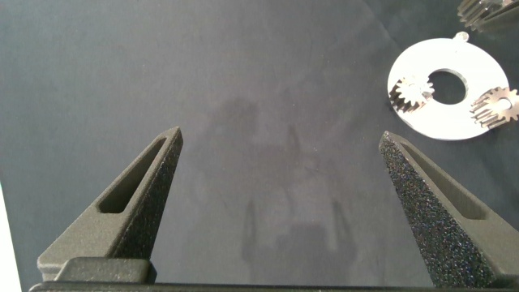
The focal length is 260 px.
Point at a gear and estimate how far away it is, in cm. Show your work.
Position in the image: (495, 109)
Edges: (490, 90), (501, 124)
Apparent size = √((501 - 490)² + (124 - 90)²) = 36 px
True size ≈ 4.0 cm
Depth = focal length · true size / apparent size = 260 · 4.0 / 36 = 28.9 cm
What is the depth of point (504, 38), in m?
0.34
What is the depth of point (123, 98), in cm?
38.3
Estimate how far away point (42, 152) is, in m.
0.38
